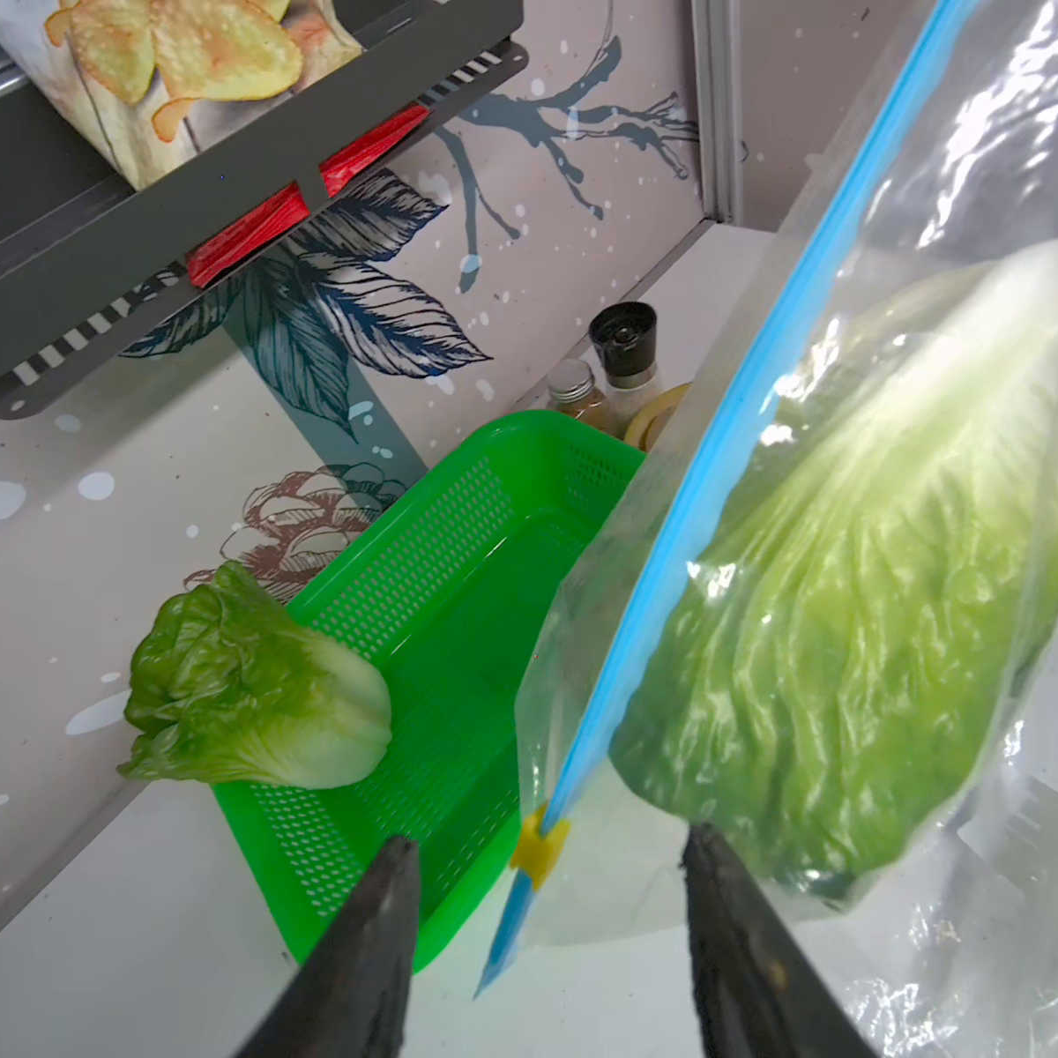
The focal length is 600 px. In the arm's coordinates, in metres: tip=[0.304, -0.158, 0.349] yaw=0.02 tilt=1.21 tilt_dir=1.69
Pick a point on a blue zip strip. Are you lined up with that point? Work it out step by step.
Blue zip strip: pixel (748, 402)
Spot straight below the gripper: (702, 1018)
Offset right in the image ≈ 0.046 m
Offset up in the image ≈ 0.061 m
Image right, in the arm's axes = (cos(yaw), sin(yaw)) = (cos(0.02), sin(0.02)) = (1.000, 0.020)
Image up, in the arm's axes = (-sin(yaw), cos(yaw)) = (-0.020, 1.000)
Move = offset right × image right + offset up × image up = 0.046 × (1.000, 0.020) + 0.061 × (-0.020, 1.000) = (0.045, 0.062) m
New position = tip + move = (0.304, -0.158) + (0.045, 0.062) = (0.349, -0.096) m
Length of the move = √(0.045² + 0.062²) = 0.077 m
Lined up (within 0.02 m)? 0.077 ≥ 0.02, so no
